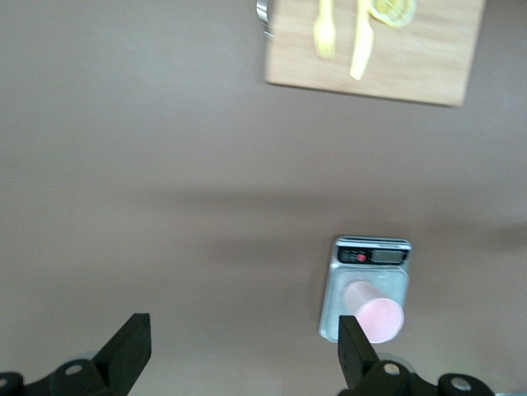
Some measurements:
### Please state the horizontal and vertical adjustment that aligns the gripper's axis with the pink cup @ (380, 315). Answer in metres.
right 0.185 / down 0.141

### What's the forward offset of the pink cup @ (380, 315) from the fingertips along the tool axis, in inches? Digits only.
12.3

